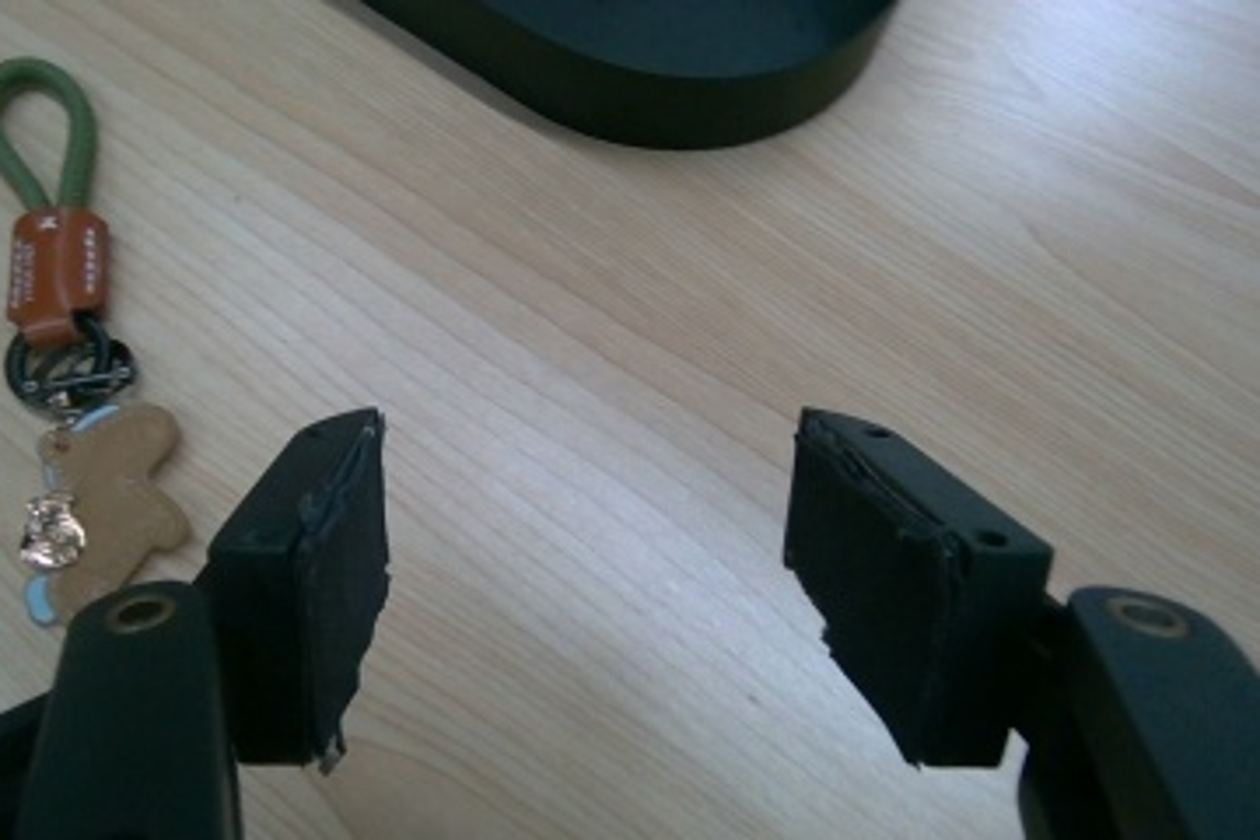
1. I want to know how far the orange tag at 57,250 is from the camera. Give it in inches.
About 8.1 in
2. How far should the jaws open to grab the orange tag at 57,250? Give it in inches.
About 1.0 in
